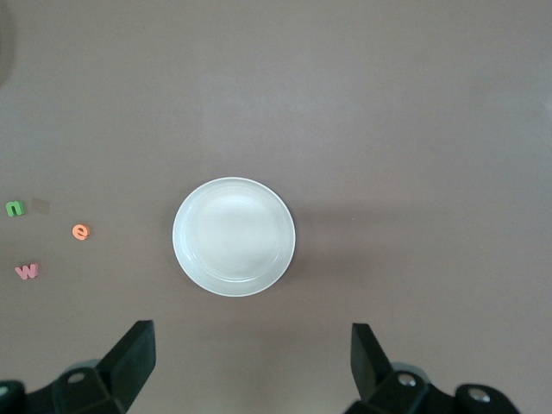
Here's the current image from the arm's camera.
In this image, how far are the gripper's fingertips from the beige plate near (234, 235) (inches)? around 15.8 inches
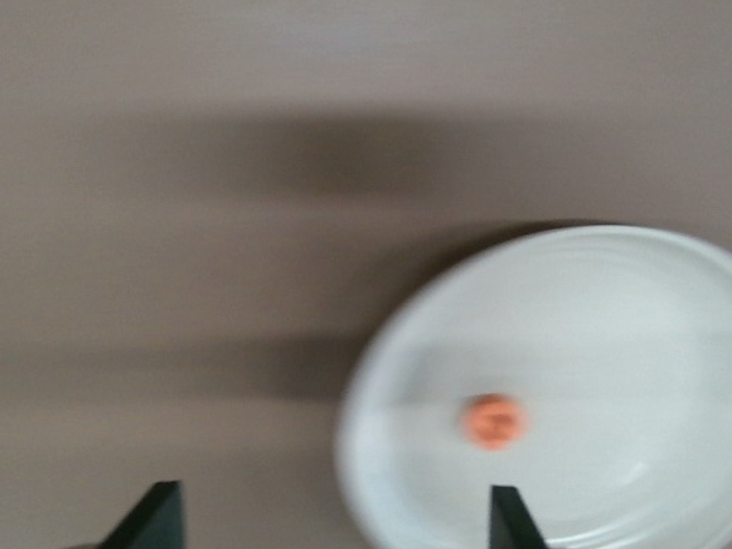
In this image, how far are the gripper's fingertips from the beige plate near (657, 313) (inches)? around 6.3 inches
